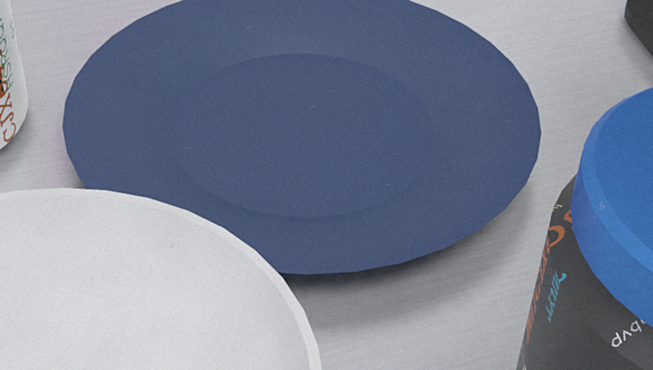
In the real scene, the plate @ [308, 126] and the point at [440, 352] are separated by 11.8cm, point to point.
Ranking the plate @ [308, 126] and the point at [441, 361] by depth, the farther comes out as the plate @ [308, 126].
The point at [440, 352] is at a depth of 34.7cm.
